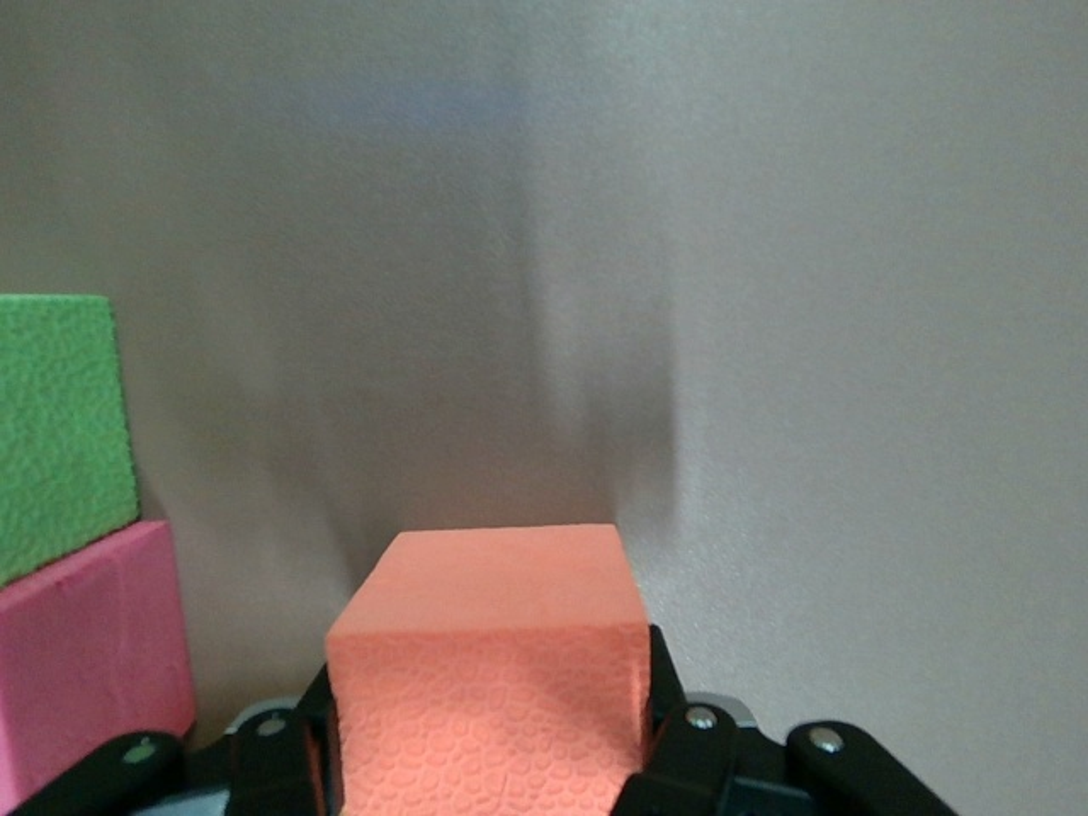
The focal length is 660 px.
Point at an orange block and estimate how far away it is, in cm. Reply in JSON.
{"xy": [488, 650], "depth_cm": 11.6}
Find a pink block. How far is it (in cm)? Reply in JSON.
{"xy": [92, 628], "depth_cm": 14.8}
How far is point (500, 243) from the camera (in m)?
0.171
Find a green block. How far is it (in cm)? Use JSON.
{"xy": [70, 493], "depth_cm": 15.2}
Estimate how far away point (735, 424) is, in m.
0.178
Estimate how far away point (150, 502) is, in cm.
17.9
